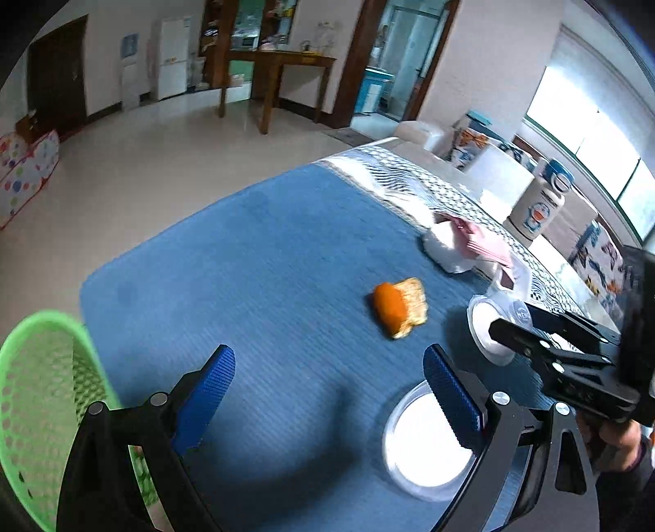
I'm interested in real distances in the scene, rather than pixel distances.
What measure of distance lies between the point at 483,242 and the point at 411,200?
13.0cm

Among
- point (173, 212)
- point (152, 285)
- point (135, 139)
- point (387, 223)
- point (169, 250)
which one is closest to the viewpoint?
point (152, 285)

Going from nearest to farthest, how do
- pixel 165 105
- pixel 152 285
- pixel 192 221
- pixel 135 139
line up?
1. pixel 152 285
2. pixel 192 221
3. pixel 135 139
4. pixel 165 105

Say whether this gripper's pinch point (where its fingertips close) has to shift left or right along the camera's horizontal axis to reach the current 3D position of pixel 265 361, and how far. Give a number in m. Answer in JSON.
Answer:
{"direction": "left", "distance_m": 0.041}

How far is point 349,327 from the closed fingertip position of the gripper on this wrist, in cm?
6.2

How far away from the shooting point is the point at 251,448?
123 mm

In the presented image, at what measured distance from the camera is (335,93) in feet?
6.722

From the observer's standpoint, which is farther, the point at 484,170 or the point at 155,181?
the point at 155,181

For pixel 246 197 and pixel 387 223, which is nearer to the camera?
pixel 246 197

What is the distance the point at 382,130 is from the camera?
266.7 centimetres

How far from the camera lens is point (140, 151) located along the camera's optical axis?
1495mm

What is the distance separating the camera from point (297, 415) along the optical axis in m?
0.143

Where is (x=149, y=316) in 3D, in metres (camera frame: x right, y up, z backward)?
(-0.134, -0.028, -0.155)

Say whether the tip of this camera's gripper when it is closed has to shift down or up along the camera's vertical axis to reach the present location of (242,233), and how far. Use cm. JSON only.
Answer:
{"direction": "up", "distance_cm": 7.7}

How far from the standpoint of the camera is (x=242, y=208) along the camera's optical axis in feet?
0.799

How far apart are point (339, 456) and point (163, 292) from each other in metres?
0.175

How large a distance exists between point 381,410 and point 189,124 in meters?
2.797

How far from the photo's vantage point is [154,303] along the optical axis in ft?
0.532

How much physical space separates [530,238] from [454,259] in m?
0.333

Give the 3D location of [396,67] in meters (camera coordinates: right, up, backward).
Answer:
(1.119, 3.382, -2.862)

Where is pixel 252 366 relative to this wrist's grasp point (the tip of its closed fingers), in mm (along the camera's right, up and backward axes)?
(-49, -24, -26)

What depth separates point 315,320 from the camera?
188mm

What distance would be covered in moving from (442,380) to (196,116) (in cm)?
309.3

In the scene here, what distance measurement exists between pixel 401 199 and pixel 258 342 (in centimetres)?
25.8

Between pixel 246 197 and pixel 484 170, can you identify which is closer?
pixel 246 197

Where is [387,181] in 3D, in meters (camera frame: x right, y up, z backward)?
(0.090, 0.142, -0.344)

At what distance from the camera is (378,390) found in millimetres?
163
